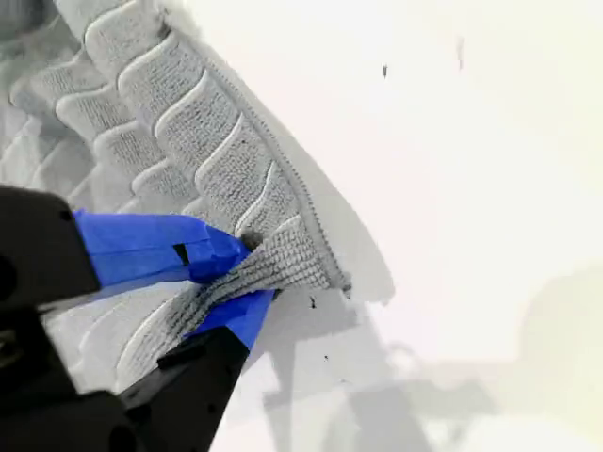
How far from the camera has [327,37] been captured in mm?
154

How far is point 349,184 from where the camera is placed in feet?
0.51

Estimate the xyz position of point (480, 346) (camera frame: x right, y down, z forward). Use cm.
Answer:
(5.6, 3.9, 13.8)

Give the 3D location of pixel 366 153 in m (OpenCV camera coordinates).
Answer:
(0.022, -0.025, 0.150)

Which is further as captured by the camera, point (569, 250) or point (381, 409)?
point (381, 409)

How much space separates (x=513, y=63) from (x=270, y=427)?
16.6 centimetres

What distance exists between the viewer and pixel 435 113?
139 millimetres

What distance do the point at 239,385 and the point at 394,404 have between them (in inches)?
2.82

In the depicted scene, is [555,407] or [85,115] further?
[85,115]

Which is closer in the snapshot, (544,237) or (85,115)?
(544,237)

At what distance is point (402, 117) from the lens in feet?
0.47

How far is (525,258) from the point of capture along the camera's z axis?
0.13m

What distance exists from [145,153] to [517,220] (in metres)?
0.14

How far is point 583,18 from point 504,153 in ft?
0.14

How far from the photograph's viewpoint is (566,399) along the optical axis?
0.419 ft

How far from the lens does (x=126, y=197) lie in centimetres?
17.9

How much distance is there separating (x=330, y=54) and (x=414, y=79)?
1.28 inches

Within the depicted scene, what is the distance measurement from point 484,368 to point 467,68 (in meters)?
0.10

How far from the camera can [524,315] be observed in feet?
0.43

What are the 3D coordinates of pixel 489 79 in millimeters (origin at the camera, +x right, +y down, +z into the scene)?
(57, -45, 133)

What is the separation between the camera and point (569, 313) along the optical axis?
0.414 feet
